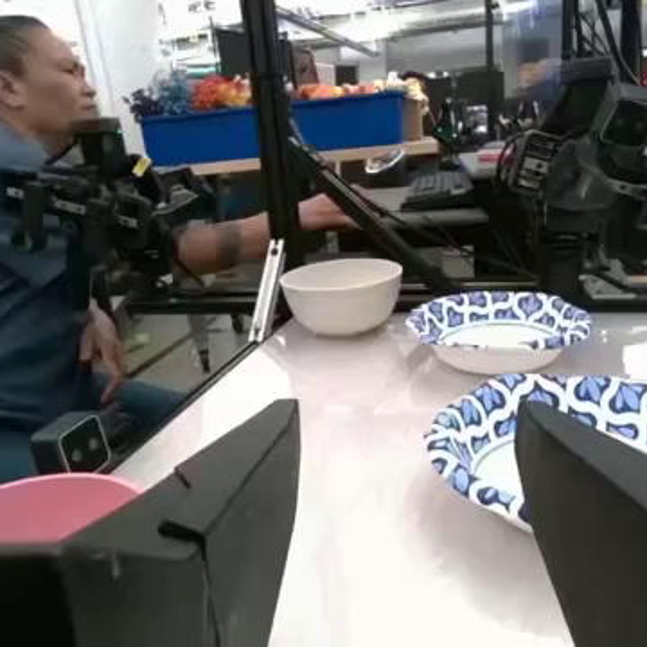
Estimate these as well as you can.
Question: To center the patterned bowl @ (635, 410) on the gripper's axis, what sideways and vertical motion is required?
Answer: 7.2 inches right, 5.3 inches down

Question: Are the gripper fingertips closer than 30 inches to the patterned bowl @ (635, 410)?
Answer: yes

